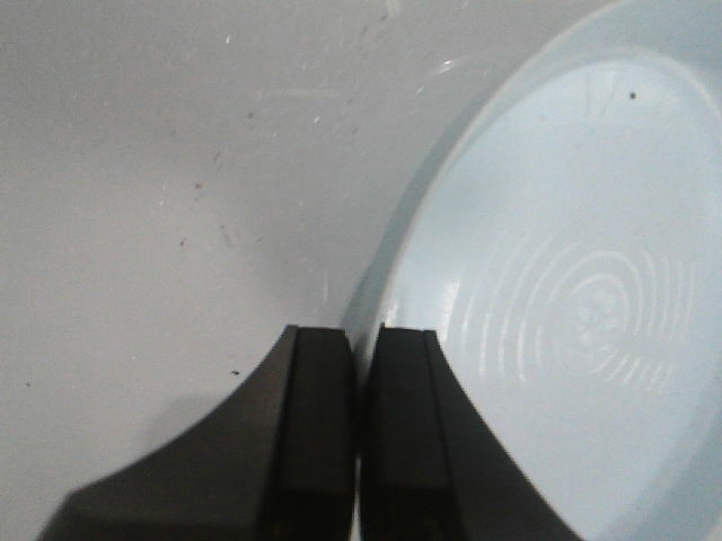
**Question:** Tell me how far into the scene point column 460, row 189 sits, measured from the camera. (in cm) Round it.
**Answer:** 14

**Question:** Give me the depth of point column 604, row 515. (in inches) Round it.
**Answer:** 7

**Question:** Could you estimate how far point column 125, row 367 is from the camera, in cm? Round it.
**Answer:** 21

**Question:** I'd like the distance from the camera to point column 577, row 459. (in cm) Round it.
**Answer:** 18

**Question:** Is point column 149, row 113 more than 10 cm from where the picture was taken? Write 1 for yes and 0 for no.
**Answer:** 1

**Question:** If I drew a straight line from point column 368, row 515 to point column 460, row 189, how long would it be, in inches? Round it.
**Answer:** 3

